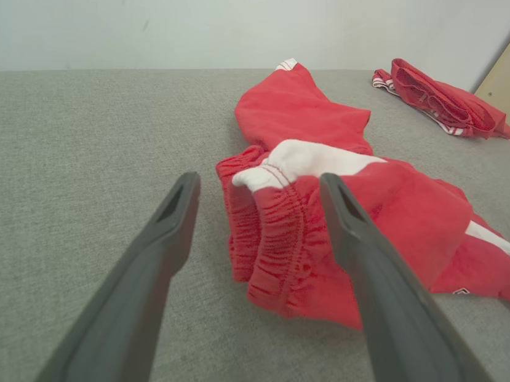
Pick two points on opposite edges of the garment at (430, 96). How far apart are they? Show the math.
Real size ≈ 20.6 cm
Opposite edges: (381, 69), (503, 137)
Size in pixels = √((503 - 381)² + (137 - 69)²) = 140 px
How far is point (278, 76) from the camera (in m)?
0.325
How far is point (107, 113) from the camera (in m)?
0.248
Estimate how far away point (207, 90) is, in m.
0.323
